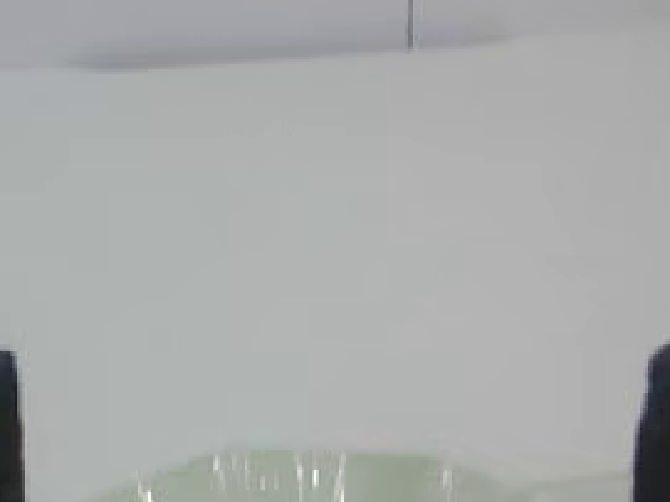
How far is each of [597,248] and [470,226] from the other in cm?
7.3

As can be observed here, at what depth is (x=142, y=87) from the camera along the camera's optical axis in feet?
3.104

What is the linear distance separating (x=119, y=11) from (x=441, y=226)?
1.260 feet

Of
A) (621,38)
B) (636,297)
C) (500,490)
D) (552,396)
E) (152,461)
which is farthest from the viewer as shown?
(621,38)

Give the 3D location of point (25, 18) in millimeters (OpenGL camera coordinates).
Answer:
(-244, 183, -944)

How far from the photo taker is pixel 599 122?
2.844 feet

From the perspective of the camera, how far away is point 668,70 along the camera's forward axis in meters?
0.981

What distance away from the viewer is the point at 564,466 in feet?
1.651

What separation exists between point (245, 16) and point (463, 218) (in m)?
0.348

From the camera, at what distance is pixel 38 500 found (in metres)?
0.479

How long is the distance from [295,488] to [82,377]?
0.185m

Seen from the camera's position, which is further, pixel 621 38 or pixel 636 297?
pixel 621 38

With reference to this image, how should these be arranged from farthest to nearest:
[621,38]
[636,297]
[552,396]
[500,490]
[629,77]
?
[621,38] > [629,77] > [636,297] > [552,396] > [500,490]

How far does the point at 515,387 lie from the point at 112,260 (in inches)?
9.39

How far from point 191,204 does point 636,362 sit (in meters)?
0.290

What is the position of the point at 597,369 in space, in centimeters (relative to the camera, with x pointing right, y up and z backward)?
(11.9, -5.3, -56.7)

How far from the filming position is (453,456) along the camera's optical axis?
0.507 metres

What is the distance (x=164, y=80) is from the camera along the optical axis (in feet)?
3.144

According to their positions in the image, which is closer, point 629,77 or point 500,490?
point 500,490

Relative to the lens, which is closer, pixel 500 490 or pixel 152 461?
pixel 500 490

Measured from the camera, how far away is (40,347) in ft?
1.921

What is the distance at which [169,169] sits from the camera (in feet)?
2.582

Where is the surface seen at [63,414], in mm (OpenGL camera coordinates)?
(-117, -70, -534)
